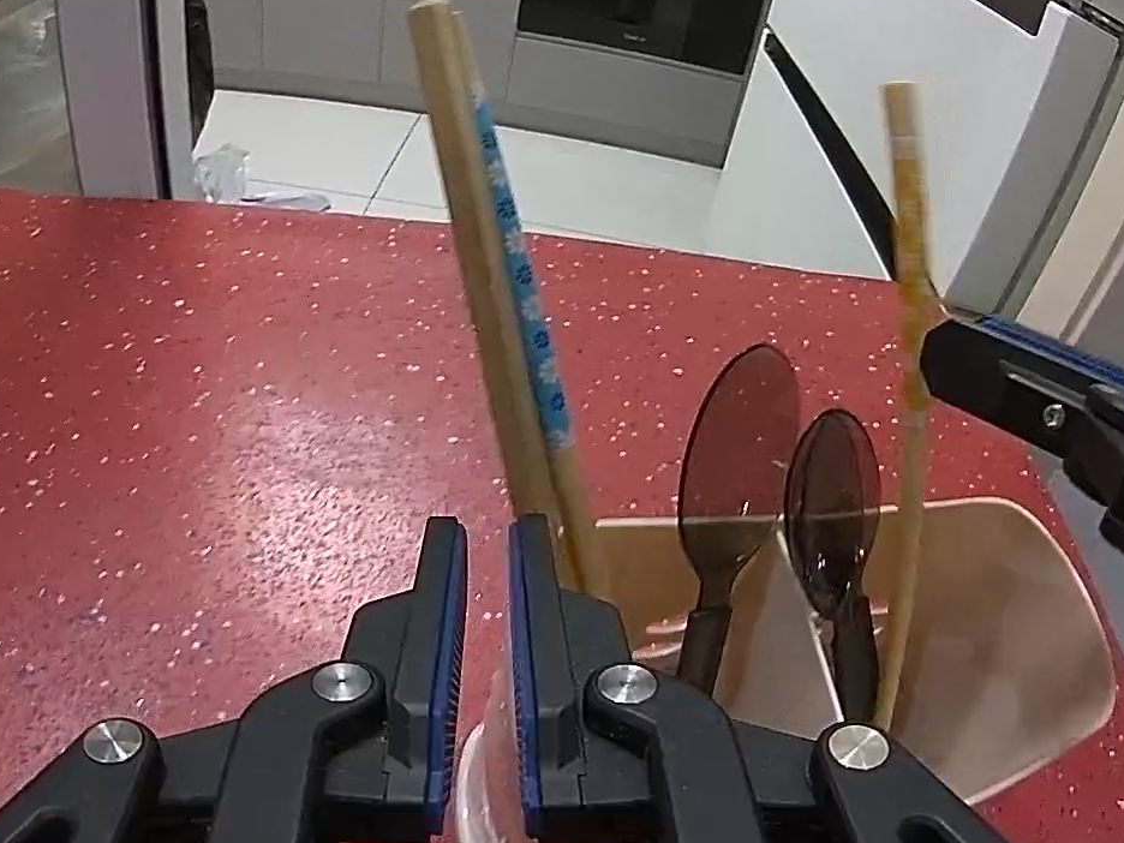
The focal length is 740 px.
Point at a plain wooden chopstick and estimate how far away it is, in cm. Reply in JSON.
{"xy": [471, 201], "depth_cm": 12.0}
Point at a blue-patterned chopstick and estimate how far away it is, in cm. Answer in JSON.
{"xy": [524, 297], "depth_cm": 12.7}
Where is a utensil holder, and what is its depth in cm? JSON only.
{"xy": [1046, 681], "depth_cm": 14.8}
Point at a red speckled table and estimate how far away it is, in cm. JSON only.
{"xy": [123, 429], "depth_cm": 31.6}
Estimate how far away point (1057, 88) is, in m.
0.40
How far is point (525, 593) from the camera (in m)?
0.10
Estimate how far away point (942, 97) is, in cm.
56.0
